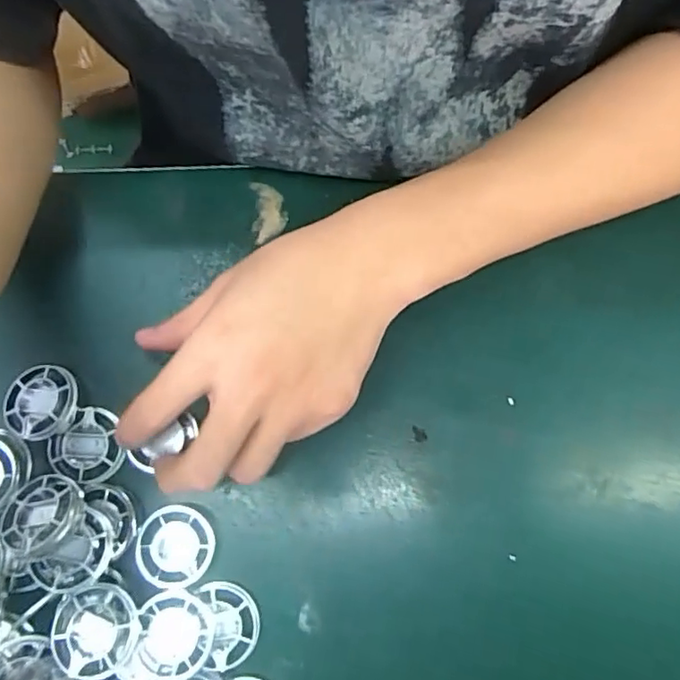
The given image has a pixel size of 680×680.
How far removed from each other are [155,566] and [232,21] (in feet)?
0.817

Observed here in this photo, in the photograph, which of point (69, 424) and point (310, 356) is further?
point (69, 424)

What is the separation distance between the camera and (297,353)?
25.4 centimetres

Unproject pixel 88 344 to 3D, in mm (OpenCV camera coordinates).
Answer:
(-142, 2, 327)

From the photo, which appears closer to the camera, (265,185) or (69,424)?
(69,424)

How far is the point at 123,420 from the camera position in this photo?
270 mm

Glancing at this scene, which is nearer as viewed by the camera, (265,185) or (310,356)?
(310,356)

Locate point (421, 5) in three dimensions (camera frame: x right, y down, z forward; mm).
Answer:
(35, -143, 248)

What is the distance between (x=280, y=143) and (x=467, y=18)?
11.2 cm

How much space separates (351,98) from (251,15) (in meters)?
0.063

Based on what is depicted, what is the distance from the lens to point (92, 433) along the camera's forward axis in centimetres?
30.2

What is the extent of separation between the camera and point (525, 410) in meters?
0.318

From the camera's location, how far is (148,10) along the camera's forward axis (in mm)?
241

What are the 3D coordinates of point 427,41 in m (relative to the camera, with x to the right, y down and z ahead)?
(0.041, -0.139, 0.270)

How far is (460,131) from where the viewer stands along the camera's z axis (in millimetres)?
314

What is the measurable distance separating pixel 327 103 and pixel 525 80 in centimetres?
11.8

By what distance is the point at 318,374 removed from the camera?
0.849ft

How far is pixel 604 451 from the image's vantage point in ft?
1.014

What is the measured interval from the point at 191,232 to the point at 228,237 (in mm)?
22

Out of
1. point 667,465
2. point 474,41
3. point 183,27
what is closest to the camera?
point 183,27

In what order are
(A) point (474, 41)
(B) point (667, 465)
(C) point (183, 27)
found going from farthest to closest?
(B) point (667, 465)
(A) point (474, 41)
(C) point (183, 27)

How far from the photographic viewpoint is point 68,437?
299mm

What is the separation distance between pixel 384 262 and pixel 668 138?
147mm
